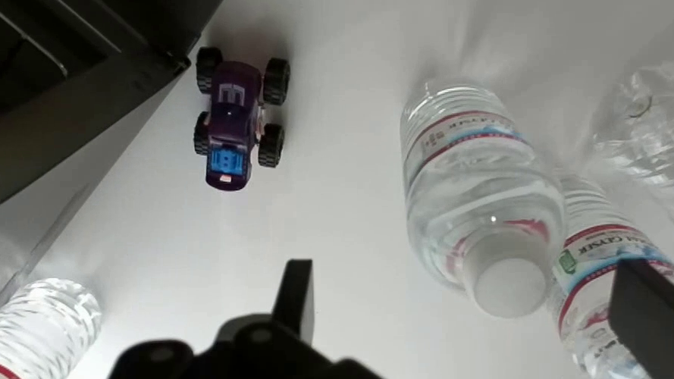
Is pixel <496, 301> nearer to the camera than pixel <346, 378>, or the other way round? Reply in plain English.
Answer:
Looking at pixel <346, 378> and pixel <496, 301>, what sits nearer the lens is pixel <346, 378>.
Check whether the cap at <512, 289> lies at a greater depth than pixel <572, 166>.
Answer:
no
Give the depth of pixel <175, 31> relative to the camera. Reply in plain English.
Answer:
The camera's distance to pixel <175, 31> comes out to 33.0 centimetres.
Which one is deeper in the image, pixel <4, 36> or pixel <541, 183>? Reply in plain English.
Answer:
Comparing how far pixel <541, 183> and pixel <4, 36> are from the camera, the farther is pixel <4, 36>.
